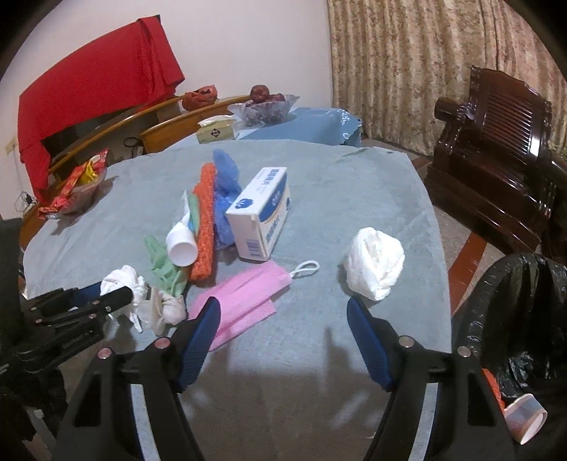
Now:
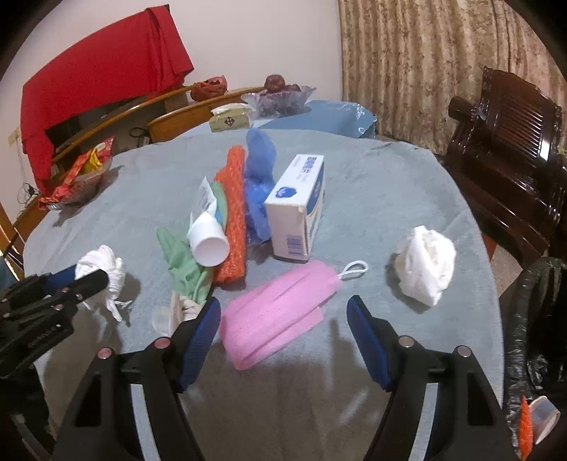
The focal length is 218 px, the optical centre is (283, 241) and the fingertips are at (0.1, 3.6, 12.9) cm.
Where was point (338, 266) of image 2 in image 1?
[293, 266]
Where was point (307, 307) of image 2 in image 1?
[258, 299]
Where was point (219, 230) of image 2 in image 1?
[190, 237]
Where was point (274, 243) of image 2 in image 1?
[238, 246]
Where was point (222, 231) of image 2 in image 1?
[192, 237]
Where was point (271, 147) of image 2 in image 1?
[232, 165]
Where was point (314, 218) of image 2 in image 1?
[272, 224]
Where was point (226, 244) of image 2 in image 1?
[195, 248]
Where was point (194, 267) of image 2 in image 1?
[171, 267]
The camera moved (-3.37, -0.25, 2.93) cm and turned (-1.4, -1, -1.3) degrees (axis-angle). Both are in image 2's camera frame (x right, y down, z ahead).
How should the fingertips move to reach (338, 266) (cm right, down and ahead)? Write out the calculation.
In image 1: (293, 266)
Lens distortion: small
Without the rotation = (293, 266) rotated by (1.4, 1, 1.3) degrees = (296, 261)
Parallax in x = 296 - 338 = -42 px
Pixels from centre = 296 - 283 = 13 px
Depth = (focal length * move right - pixels from centre * move ahead) / parallax = (218 * (-3.37) - 13 * 2.93) / (-42) = (-734.66 - 38.09) / (-42) = -772.75 / (-42) = 18.4 cm
Right of the camera: about 4.8 cm
Down from the camera: about 2.2 cm
Offset = (right, down, depth) - fingertips = (4.8, 2.2, 18.4) - (0.1, 3.6, 12.9) = (4.7, -1.4, 5.5) cm
Is that point where the fingertips would close? no
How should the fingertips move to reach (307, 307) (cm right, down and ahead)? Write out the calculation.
In image 1: (258, 299)
Lens distortion: small
Without the rotation = (258, 299) rotated by (1.4, 1, 1.3) degrees = (261, 293)
Parallax in x = 261 - 307 = -46 px
Pixels from centre = 261 - 283 = -22 px
Depth = (focal length * move right - pixels from centre * move ahead) / parallax = (218 * (-3.37) - (-22) * 2.93) / (-46) = (-734.66 - (-64.46)) / (-46) = -670.2 / (-46) = 14.6 cm
Right of the camera: about 1.6 cm
Down from the camera: about 4.6 cm
Offset = (right, down, depth) - fingertips = (1.6, 4.6, 14.6) - (0.1, 3.6, 12.9) = (1.5, 1.0, 1.7) cm
Is that point where the fingertips would close? maybe
